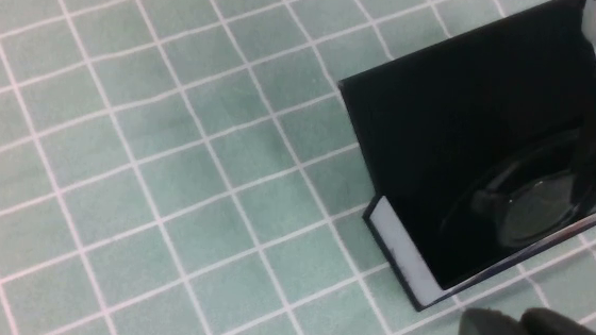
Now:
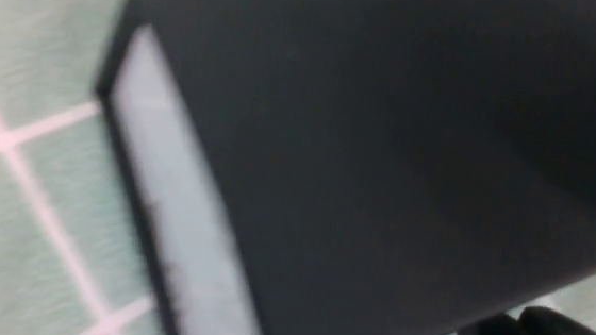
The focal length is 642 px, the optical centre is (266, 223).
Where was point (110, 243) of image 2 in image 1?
[365, 250]
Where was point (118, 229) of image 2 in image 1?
[368, 246]
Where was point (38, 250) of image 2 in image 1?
[344, 250]
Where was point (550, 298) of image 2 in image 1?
[550, 291]
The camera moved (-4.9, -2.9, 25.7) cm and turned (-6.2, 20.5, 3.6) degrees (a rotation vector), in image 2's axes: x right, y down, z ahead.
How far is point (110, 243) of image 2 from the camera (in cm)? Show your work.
Match in image 1: (365, 250)
Lens distortion: small
Without the rotation = (365, 250) rotated by (6.2, -20.5, -3.6) degrees = (132, 181)
Disparity in y = 181 − 243 = -62 px
Pixels from centre = 181 − 223 = -42 px
Depth = (focal length × move down − pixels from centre × move ahead) / disparity = (642 × (-2.9) − (-42) × 25.7) / (-62) = (-1861.8 − (-1079.4)) / (-62) = -782.4 / (-62) = 12.6 cm
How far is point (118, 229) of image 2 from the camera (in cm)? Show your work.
Match in image 1: (368, 246)
Lens distortion: small
Without the rotation = (368, 246) rotated by (6.2, -20.5, -3.6) degrees = (135, 176)
Disparity in y = 176 − 229 = -53 px
Pixels from centre = 176 − 223 = -47 px
Depth = (focal length × move down − pixels from centre × move ahead) / disparity = (642 × (-2.9) − (-47) × 25.7) / (-53) = (-1861.8 − (-1207.9)) / (-53) = -653.9 / (-53) = 12.3 cm
